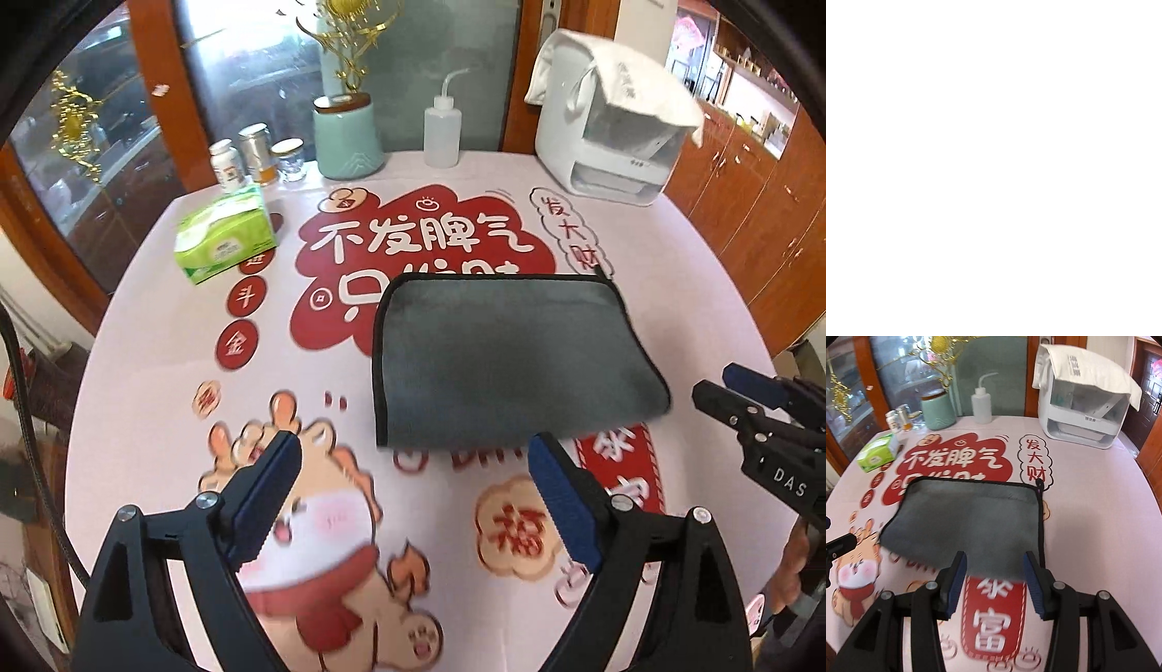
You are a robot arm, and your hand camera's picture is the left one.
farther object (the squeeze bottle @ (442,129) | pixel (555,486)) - the squeeze bottle @ (442,129)
